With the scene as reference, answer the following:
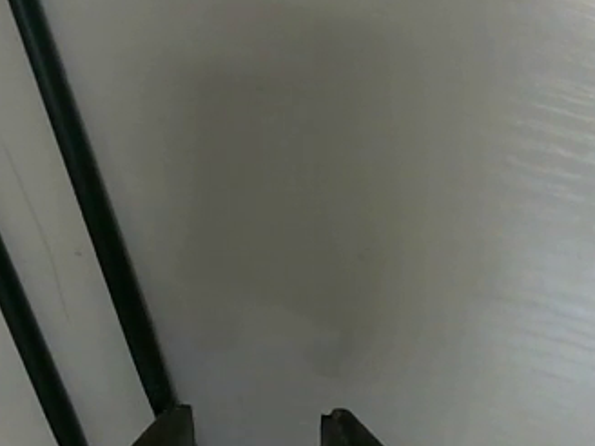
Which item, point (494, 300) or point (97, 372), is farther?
point (97, 372)

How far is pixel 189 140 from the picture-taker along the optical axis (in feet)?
0.465

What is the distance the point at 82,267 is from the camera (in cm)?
15.9

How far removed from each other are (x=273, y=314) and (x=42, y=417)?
0.242 ft

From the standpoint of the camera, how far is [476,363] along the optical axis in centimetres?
14.9

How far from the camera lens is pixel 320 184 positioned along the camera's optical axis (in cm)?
14.0

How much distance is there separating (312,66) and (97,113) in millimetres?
44

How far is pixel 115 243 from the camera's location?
0.502 feet

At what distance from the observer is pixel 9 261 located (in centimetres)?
16.1

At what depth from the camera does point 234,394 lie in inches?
6.48

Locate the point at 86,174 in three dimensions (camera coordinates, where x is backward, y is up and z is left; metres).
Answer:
(-0.147, 0.010, 0.043)

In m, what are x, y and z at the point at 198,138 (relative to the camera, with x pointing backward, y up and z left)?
(-0.141, 0.016, 0.019)

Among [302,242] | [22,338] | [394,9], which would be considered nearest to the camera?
[394,9]

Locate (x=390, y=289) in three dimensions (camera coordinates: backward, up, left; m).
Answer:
(-0.146, -0.014, -0.019)

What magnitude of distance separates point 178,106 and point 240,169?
1.7 centimetres

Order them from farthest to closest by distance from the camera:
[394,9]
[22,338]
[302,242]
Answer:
[22,338]
[302,242]
[394,9]

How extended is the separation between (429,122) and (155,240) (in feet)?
0.201

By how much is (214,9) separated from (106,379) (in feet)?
0.300

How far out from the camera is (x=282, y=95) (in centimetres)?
13.5

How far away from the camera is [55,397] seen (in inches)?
6.83

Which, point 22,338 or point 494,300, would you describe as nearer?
point 494,300

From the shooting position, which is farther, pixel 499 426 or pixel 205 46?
pixel 499 426

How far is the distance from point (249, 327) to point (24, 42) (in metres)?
0.073
